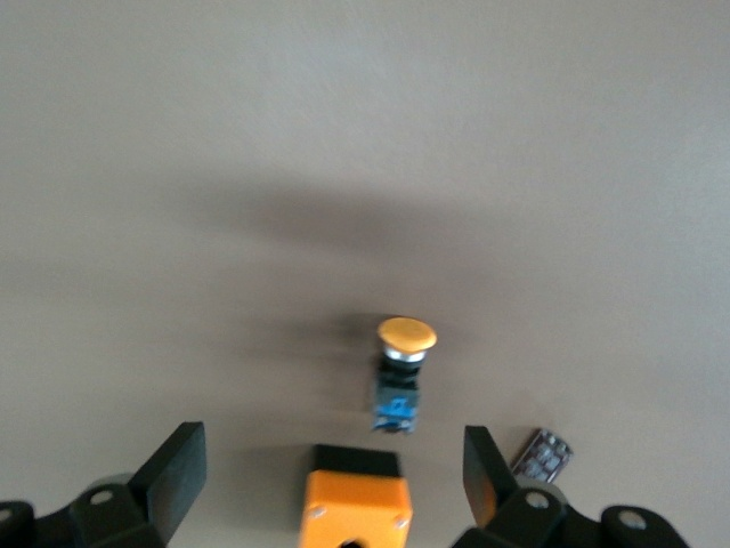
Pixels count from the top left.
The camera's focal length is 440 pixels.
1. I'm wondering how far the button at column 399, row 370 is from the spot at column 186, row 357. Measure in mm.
distance from the spot at column 186, row 357 to the button at column 399, row 370 is roughly 158 mm
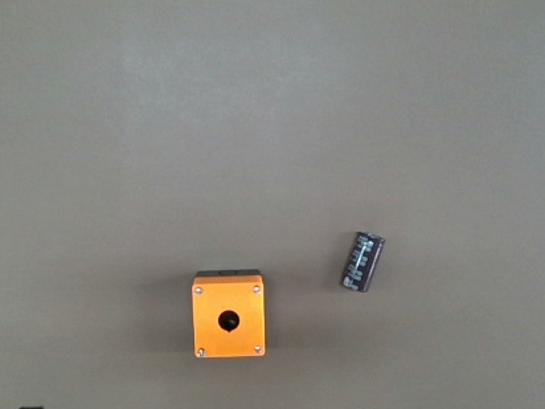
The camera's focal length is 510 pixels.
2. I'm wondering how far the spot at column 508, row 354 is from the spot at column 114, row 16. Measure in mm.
distance from the spot at column 114, row 16 to the spot at column 508, row 354 is roughly 578 mm
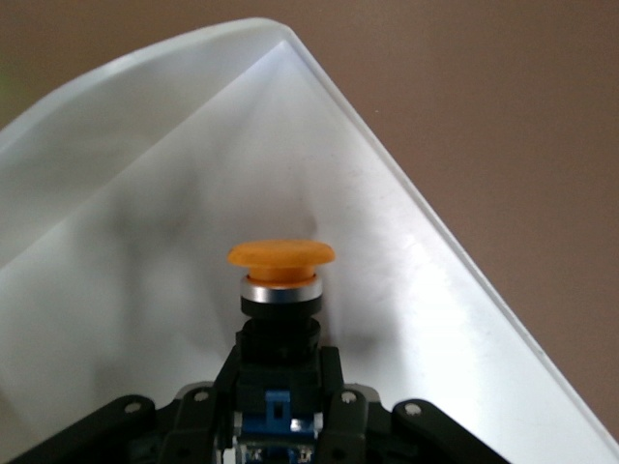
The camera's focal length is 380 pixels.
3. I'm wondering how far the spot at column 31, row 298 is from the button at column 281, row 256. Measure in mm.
distance from the button at column 281, row 256 to the spot at column 31, row 298 is roughly 130 mm
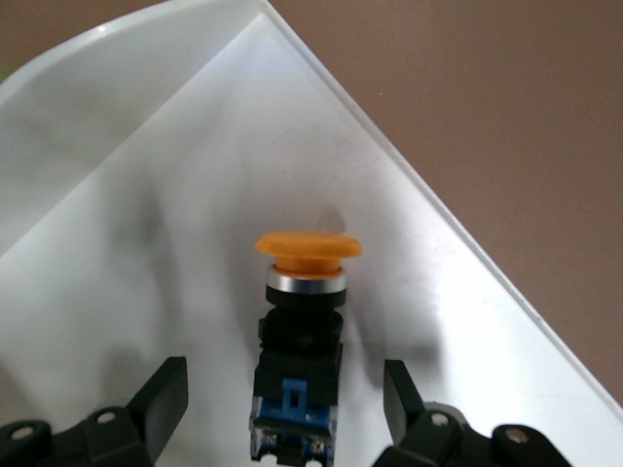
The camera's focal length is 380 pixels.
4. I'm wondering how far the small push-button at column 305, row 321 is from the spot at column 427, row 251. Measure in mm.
distance from the spot at column 427, row 251 to the small push-button at column 305, row 321 is roughly 61 mm
